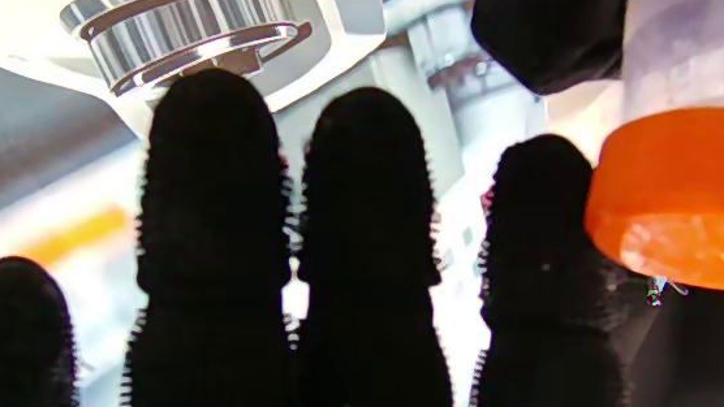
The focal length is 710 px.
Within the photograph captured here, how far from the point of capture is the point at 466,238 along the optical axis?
1224 millimetres

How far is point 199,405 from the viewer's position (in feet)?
0.28

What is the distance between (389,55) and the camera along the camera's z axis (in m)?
1.10

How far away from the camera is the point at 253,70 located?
0.81 metres

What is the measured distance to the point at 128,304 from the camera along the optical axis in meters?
0.65

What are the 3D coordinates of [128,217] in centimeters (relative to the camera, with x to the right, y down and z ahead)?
(-21.7, 1.5, 65.8)

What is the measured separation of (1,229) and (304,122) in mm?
404

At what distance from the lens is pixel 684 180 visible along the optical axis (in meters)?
0.10

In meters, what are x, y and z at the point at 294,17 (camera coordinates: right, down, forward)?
(-0.081, -0.219, 0.879)

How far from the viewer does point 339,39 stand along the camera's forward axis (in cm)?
95.0

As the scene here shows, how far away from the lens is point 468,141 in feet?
4.13

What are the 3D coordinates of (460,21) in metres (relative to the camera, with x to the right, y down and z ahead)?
(0.164, -0.301, 1.244)

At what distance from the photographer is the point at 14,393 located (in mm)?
103

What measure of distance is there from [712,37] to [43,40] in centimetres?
60.9
